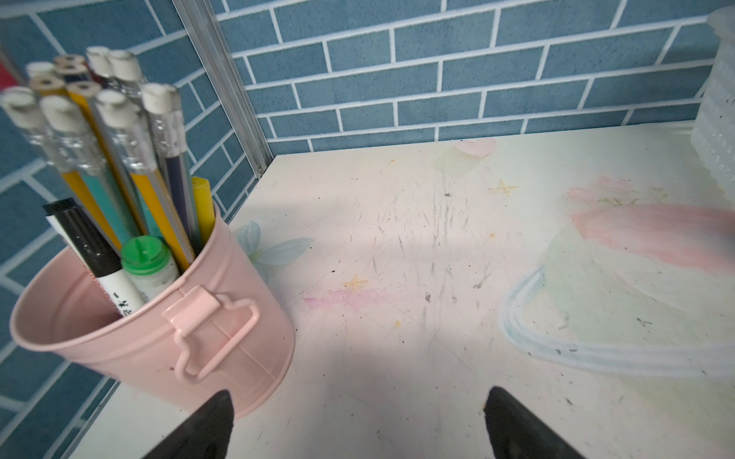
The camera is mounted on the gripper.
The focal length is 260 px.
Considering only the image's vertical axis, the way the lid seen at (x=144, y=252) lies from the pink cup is up.
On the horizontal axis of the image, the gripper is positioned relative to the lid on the right.
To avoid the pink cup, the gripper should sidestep right.
